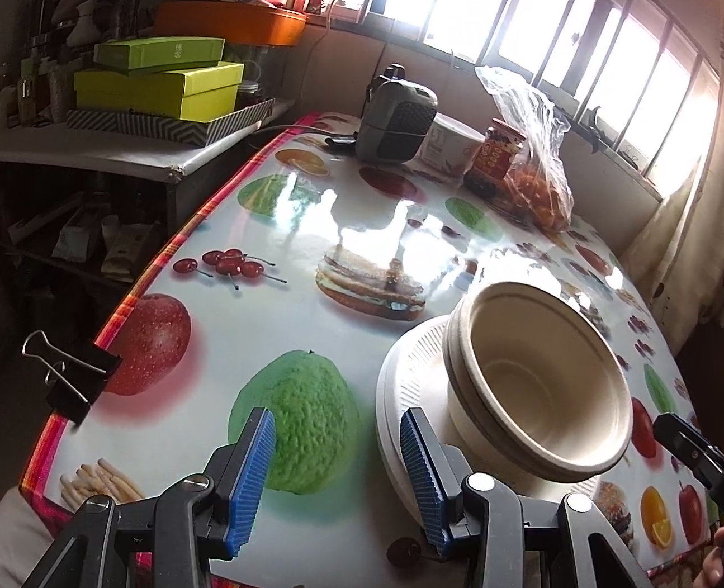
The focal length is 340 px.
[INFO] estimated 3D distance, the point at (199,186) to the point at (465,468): 49.2 centimeters
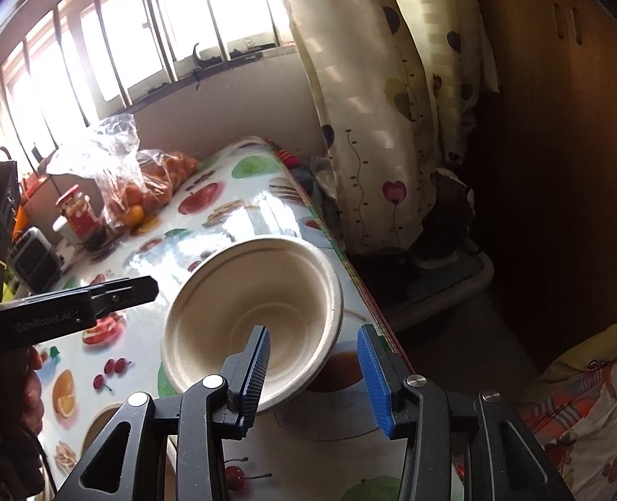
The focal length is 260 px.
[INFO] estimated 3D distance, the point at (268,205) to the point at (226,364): 25.5 centimeters
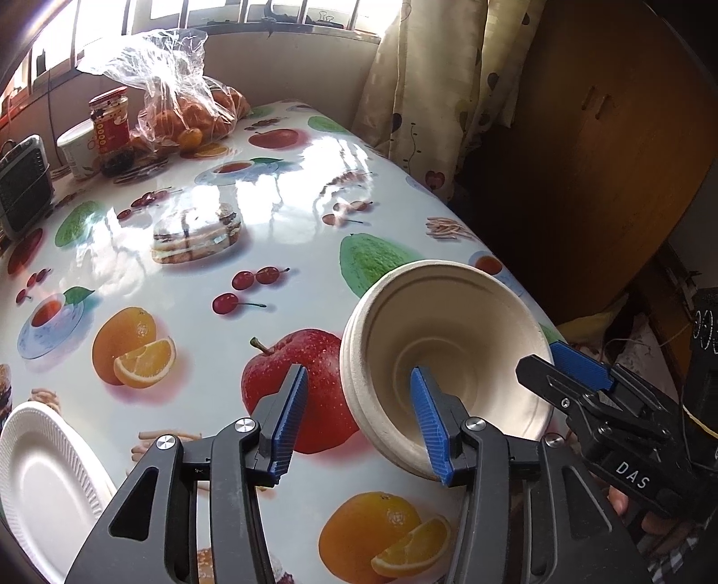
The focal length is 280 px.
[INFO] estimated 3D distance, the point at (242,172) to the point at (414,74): 39.2 centimeters
